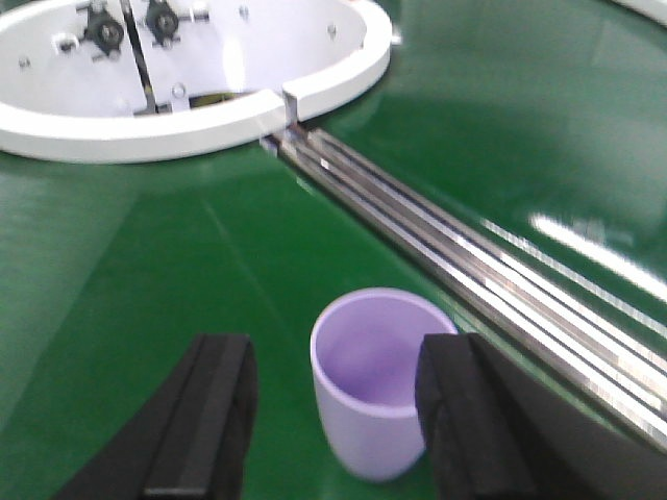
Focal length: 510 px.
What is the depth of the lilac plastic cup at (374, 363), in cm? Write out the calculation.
Physical size ~ 10.7 cm
Opposite edges: (346, 468), (395, 290)
Size in pixels = sqrt((395 - 346)**2 + (468 - 290)**2) = 185 px
Distance from the camera = focal length * physical size / size in pixels = 510 * 10.7 / 185 = 29.5 cm
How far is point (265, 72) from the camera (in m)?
1.074
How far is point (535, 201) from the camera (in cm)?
52.3
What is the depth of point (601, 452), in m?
0.070
